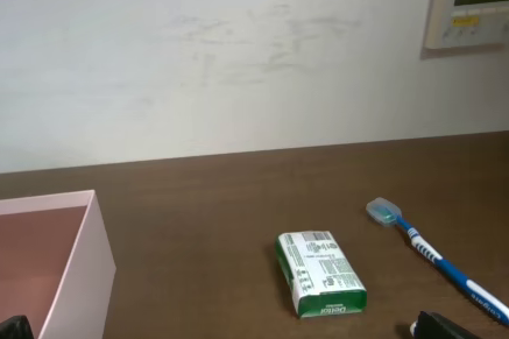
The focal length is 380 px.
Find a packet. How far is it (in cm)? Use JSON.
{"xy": [320, 272], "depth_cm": 32.0}
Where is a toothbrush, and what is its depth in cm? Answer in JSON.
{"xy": [445, 267], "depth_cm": 33.9}
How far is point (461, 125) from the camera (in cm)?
62.7
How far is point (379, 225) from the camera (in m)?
0.42
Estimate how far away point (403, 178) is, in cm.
51.2
